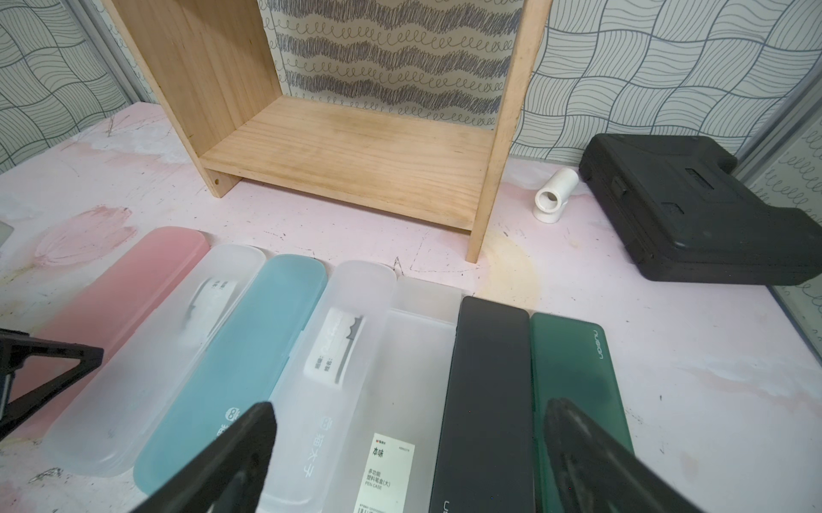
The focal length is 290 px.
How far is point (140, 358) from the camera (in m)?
0.28
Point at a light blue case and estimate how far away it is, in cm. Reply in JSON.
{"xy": [235, 376], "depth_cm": 25.8}
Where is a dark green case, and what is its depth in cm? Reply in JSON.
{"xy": [572, 364], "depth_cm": 25.9}
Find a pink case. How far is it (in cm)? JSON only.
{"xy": [101, 317], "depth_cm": 30.8}
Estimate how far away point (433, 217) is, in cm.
33.2
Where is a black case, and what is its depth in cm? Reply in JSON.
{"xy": [483, 473], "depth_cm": 20.7}
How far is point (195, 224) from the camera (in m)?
0.40
